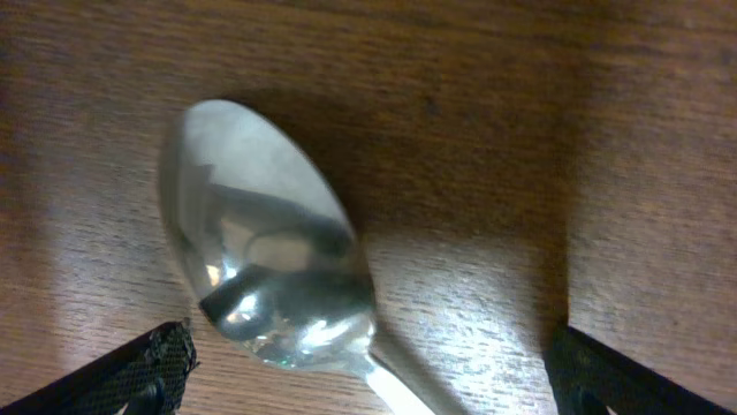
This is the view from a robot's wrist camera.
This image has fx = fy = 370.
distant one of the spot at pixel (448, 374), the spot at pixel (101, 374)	spot at pixel (448, 374)
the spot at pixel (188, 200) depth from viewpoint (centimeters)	8.6
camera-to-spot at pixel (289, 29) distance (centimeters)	7.6
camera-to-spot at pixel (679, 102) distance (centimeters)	7.6
